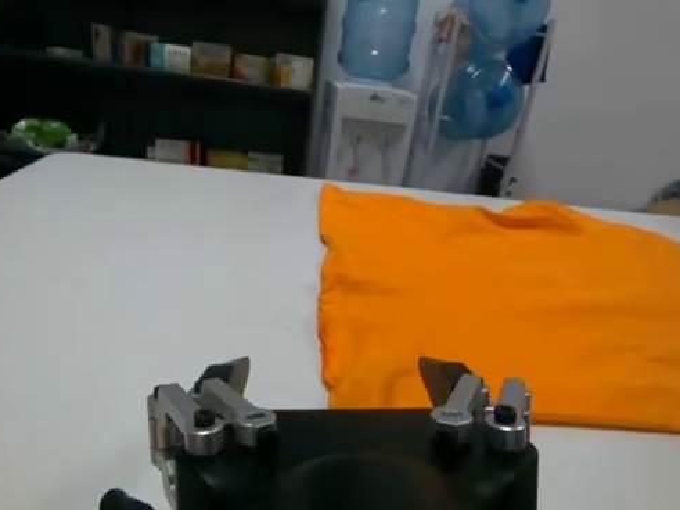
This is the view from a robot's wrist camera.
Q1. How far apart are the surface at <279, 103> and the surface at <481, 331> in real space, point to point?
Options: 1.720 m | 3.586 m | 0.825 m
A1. 1.720 m

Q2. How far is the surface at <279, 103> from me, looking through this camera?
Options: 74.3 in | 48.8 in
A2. 74.3 in

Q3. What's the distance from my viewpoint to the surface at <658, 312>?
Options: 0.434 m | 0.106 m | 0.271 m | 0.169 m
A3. 0.434 m

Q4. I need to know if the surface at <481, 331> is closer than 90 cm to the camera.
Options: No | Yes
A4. Yes

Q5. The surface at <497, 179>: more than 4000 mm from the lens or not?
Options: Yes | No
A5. No

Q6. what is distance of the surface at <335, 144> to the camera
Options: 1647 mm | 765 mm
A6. 1647 mm

